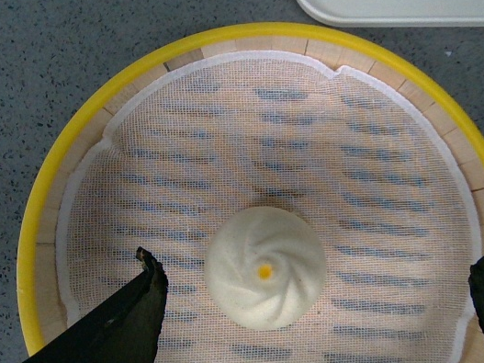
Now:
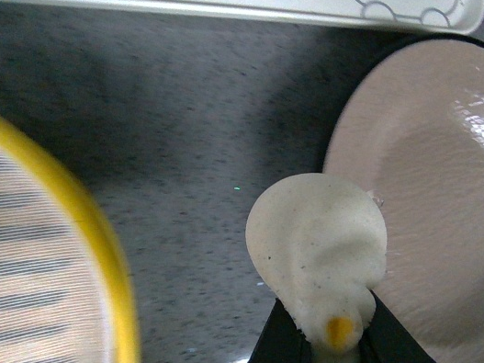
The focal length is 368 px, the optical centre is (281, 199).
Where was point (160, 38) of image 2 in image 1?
[478, 46]
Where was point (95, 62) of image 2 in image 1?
[433, 67]
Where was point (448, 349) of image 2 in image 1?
out of view
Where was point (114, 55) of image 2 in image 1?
[446, 61]
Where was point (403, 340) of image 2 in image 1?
on the gripper
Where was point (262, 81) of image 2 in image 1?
out of view
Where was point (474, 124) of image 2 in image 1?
out of view
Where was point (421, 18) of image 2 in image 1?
out of view
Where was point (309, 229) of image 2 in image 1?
out of view
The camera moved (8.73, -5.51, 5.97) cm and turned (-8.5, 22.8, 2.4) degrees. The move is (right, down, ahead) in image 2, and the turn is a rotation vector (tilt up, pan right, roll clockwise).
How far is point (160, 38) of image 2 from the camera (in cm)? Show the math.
Same point in image 1: (478, 46)
Lens distortion: small
Without the rotation = (478, 46) rotated by (8.5, -22.8, -2.4) degrees = (316, -5)
Shift in x = 316 - 160 = 156 px
Pixels from centre = 316 - 281 = 35 px
Depth = (focal length * move right - pixels from centre * move ahead) / shift = (368 * 8.73 - 35 * 5.97) / 156 = (3212.64 - 208.95) / 156 = 3003.69 / 156 = 19.3 cm
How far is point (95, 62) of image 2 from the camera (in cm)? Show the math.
Same point in image 1: (433, 67)
Lens distortion: small
Without the rotation = (433, 67) rotated by (8.5, -22.8, -2.4) degrees = (276, 11)
Shift in x = 276 - 95 = 181 px
Pixels from centre = 276 - 281 = -5 px
Depth = (focal length * move right - pixels from centre * move ahead) / shift = (368 * 8.73 - (-5) * 5.97) / 181 = (3212.64 - (-29.85)) / 181 = 3242.49 / 181 = 17.9 cm
